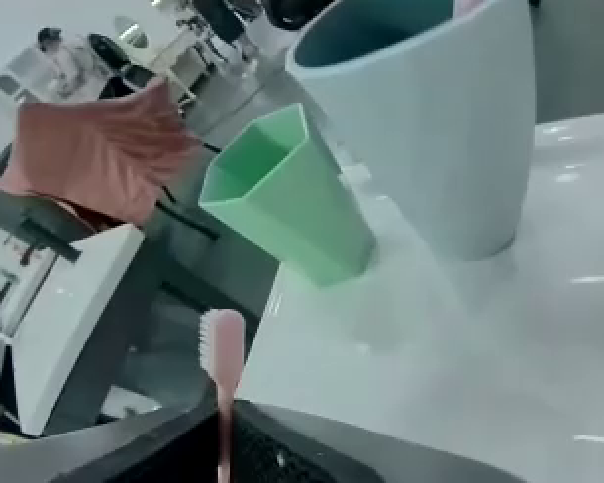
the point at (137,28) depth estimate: 3205 millimetres
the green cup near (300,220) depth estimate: 139 millimetres
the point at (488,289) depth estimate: 139 millimetres
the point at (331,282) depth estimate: 185 millimetres
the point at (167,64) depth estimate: 3225 millimetres
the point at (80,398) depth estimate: 369 millimetres
